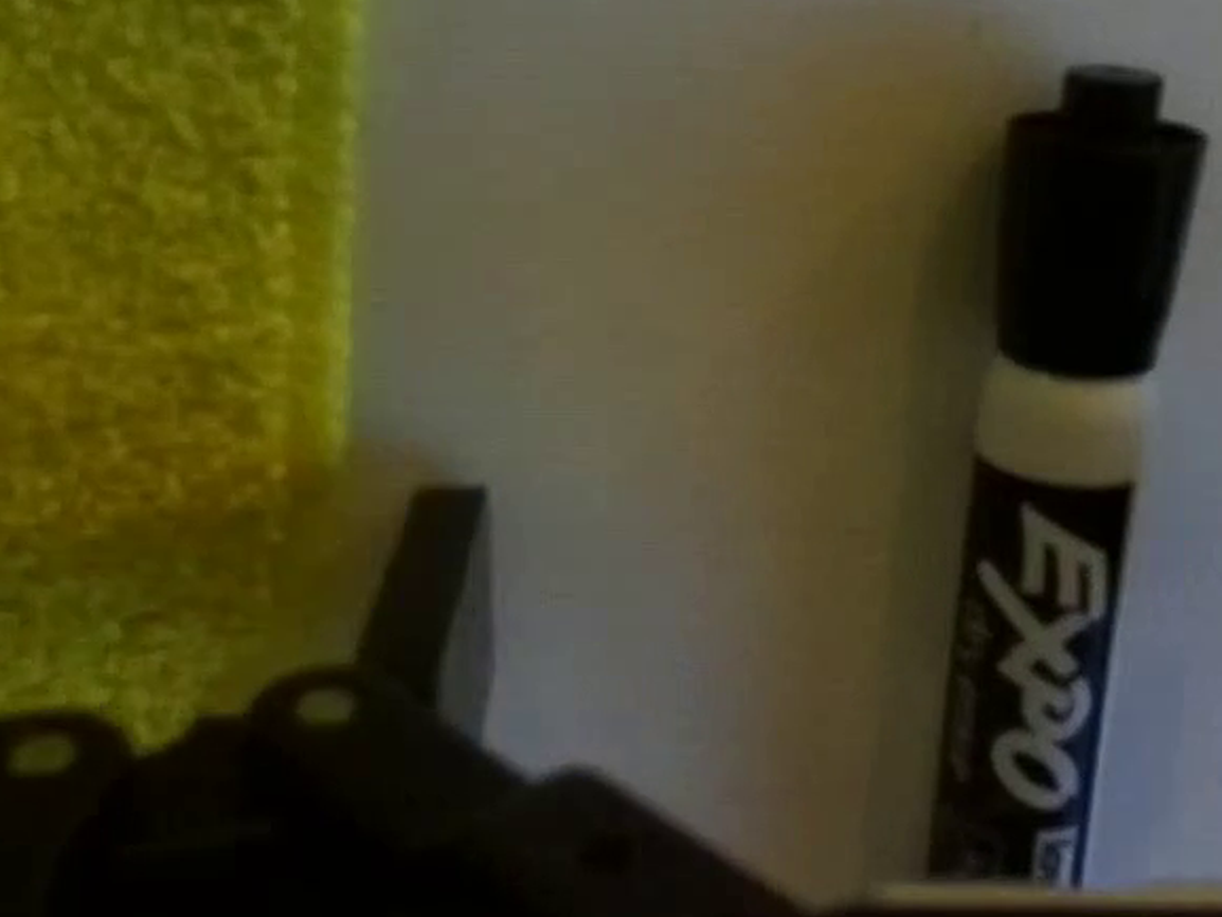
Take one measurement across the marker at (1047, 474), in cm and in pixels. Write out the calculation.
Actual size ≈ 1.6 cm
Edge pixels: (974, 462), (1133, 489)
Size in pixels = √((1133 - 974)² + (489 - 462)²) = 161 px
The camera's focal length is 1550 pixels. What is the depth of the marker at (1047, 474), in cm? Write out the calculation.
Distance = focal length · actual size / size in pixels = 1550 · 1.6 / 161 = 15.4 cm
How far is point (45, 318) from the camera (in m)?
0.140
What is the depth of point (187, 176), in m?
0.140
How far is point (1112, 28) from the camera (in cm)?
15.7
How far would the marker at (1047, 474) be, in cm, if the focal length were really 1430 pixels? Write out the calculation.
Distance = focal length · actual size / size in pixels = 1430 · 1.6 / 161 = 14.2 cm
